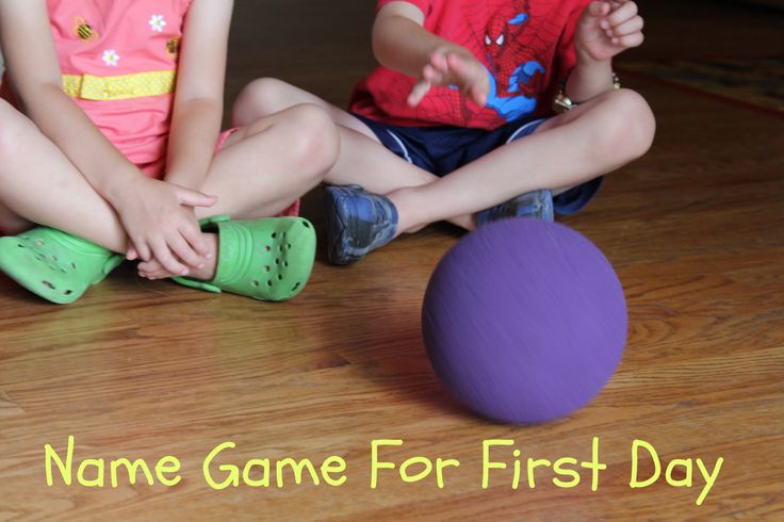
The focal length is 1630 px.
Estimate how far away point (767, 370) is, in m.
1.751
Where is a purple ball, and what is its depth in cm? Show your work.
Position in the image: (524, 321)
Opposite edges: (464, 238), (584, 404)
Size in pixels = sqrt((584 - 464)^2 + (404 - 238)^2) = 205 px
Physical size ≈ 19.6 cm
Depth = focal length * physical size / size in pixels = 1630 * 19.6 / 205 = 155.8 cm
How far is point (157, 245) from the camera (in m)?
1.814
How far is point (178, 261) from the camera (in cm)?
184.2
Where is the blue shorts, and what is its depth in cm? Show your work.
Position in the image: (467, 150)
Opposite edges: (354, 114), (601, 184)
Size in pixels = sqrt((601 - 354)^2 + (184 - 114)^2) = 257 px
Physical size ≈ 34.8 cm
Depth = focal length * physical size / size in pixels = 1630 * 34.8 / 257 = 220.7 cm
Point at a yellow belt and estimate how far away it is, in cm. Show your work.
Position in the image: (119, 85)
Opposite edges: (63, 88), (174, 83)
Size in pixels = sqrt((174 - 63)^2 + (88 - 83)^2) = 111 px
Physical size ≈ 13.3 cm
Depth = focal length * physical size / size in pixels = 1630 * 13.3 / 111 = 195.3 cm
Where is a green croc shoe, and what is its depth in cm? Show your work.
Position in the image: (260, 257)
Opposite edges: (174, 278), (314, 250)
Size in pixels = sqrt((314 - 174)^2 + (278 - 250)^2) = 143 px
Physical size ≈ 16.5 cm
Depth = focal length * physical size / size in pixels = 1630 * 16.5 / 143 = 188.1 cm
